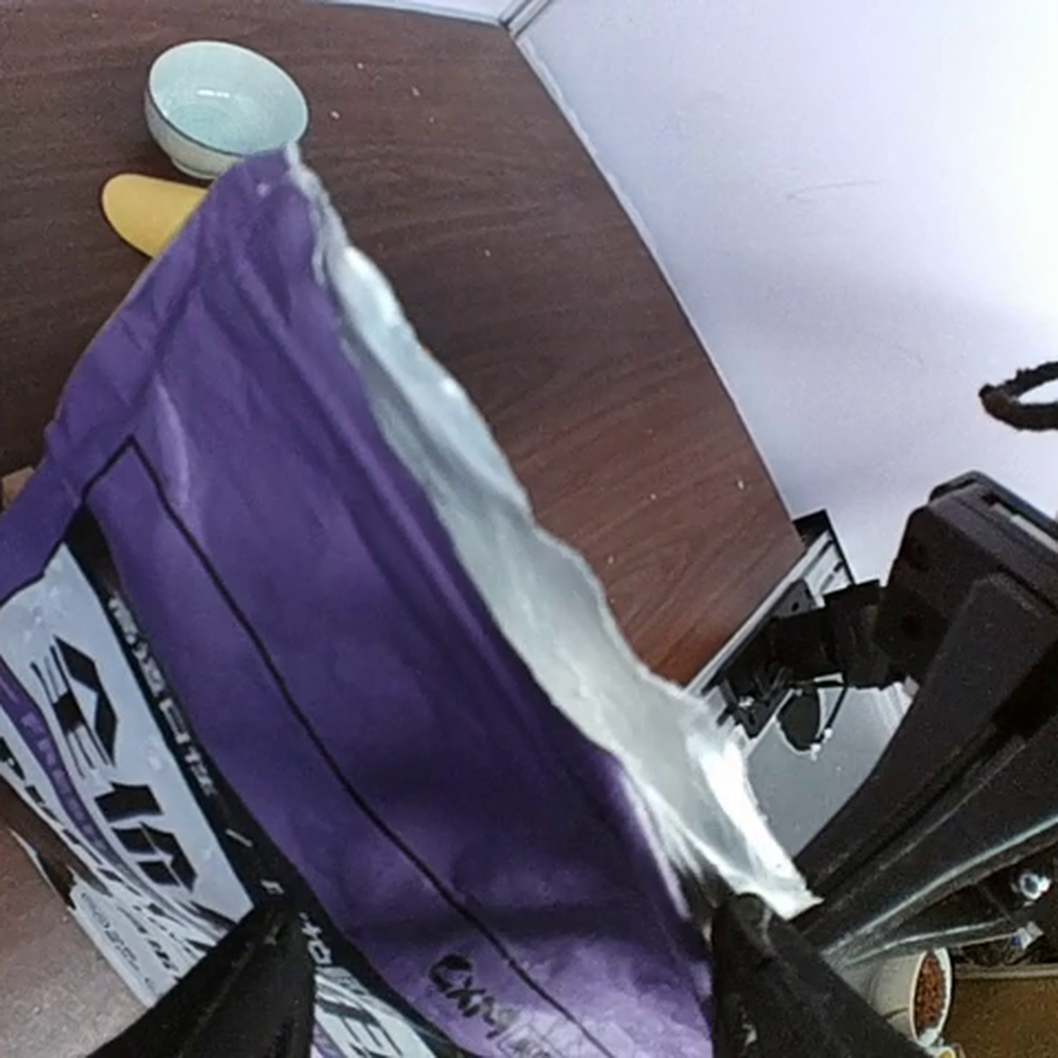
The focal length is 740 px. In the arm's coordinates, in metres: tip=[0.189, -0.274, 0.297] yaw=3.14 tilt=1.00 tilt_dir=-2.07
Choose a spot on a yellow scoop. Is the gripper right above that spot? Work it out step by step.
Yellow scoop: at (146, 210)
Spot straight below the gripper: (507, 934)
Offset right in the image ≈ -0.078 m
Offset up in the image ≈ 0.347 m
Image right, in the arm's axes = (cos(yaw), sin(yaw)) = (cos(3.14), sin(3.14)) = (-1.000, 0.002)
Image up, in the arm's axes = (-sin(yaw), cos(yaw)) = (-0.002, -1.000)
Move = offset right * image right + offset up * image up = -0.078 * (-1.000, 0.002) + 0.347 * (-0.002, -1.000) = (0.077, -0.347) m
Target = tip + move = (0.189, -0.274) + (0.077, -0.347) = (0.266, -0.621) m
Length of the move = sqrt(0.077^2 + (-0.347)^2) = 0.355 m
Lined up (within 0.02 m)? 0.355 >= 0.02, so no
